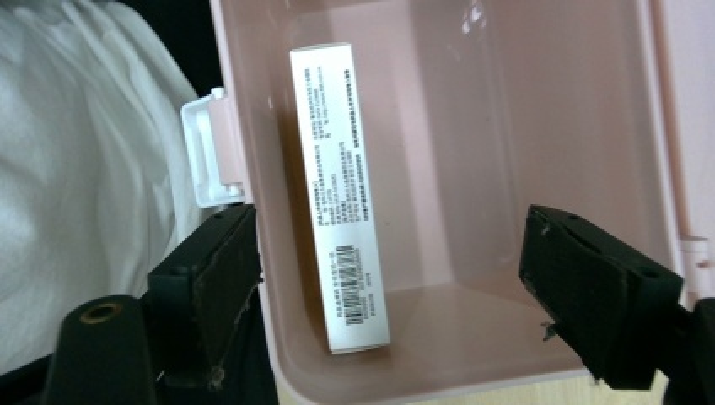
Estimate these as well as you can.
grip width for the narrow white carton at [338, 194]: 3 cm.
the narrow white carton at [338, 194] size along longest axis: 14 cm.
